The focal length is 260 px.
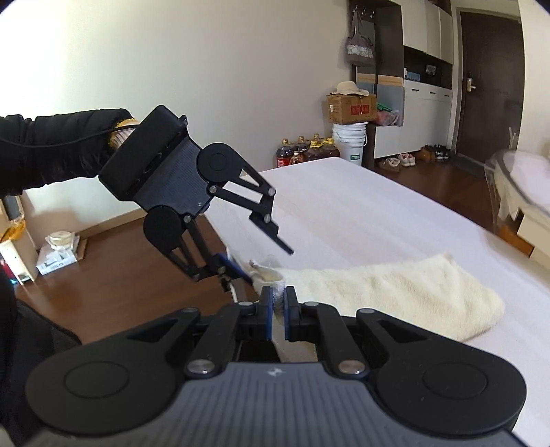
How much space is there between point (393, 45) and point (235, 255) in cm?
256.8

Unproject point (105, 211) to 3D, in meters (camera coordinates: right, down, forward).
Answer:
(-1.285, -0.162, 1.598)

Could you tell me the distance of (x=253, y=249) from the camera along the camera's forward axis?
34.0 cm

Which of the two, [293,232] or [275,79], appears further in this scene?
[275,79]

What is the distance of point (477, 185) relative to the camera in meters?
1.94

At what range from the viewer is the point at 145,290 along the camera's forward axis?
1.17 metres

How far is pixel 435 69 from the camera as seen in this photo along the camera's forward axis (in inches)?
87.51

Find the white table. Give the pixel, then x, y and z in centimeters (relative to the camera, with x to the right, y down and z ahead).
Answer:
(361,213), at (13.9, -3.2, 40.0)

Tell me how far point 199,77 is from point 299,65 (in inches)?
32.17

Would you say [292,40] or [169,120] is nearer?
[169,120]

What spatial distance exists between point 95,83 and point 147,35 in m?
0.47

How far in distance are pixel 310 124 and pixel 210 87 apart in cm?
91.2

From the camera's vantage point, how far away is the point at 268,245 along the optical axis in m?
0.34

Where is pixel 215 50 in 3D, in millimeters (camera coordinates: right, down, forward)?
(-424, -1271, 1401)

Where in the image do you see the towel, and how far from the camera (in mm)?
(395, 292), 252 mm

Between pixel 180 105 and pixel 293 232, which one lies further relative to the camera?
pixel 180 105

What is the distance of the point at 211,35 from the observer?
1.33 meters

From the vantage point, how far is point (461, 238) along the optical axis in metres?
0.33

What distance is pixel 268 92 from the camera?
1.75 m
